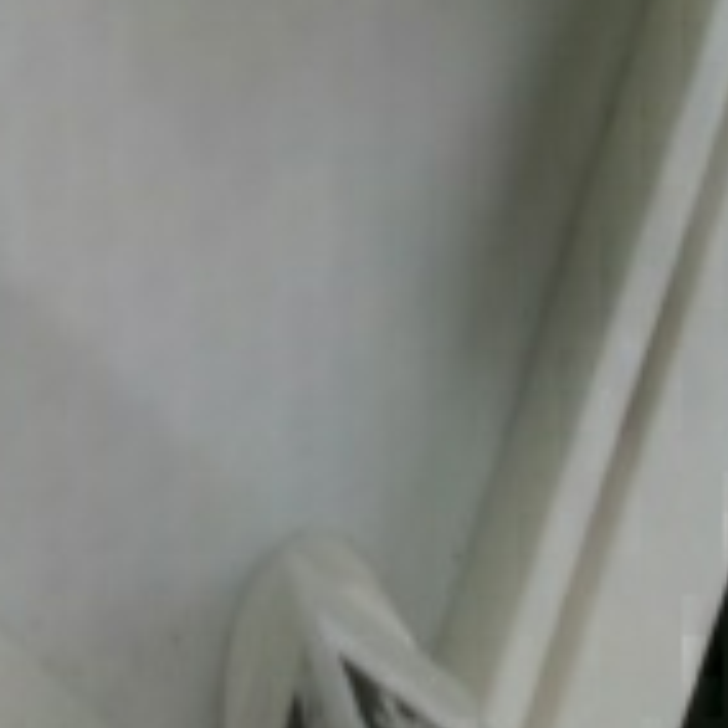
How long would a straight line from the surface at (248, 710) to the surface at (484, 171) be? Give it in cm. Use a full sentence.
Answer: As the crow flies, the surface at (248, 710) to the surface at (484, 171) is 7.0 centimetres.
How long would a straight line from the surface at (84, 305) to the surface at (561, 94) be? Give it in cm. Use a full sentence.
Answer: As the crow flies, the surface at (84, 305) to the surface at (561, 94) is 8.9 centimetres.
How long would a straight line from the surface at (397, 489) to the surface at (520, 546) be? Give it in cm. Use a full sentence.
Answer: As the crow flies, the surface at (397, 489) to the surface at (520, 546) is 2.5 centimetres.
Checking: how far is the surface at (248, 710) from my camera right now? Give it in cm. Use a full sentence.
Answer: Relative to the camera, the surface at (248, 710) sits at a depth of 12.1 centimetres.
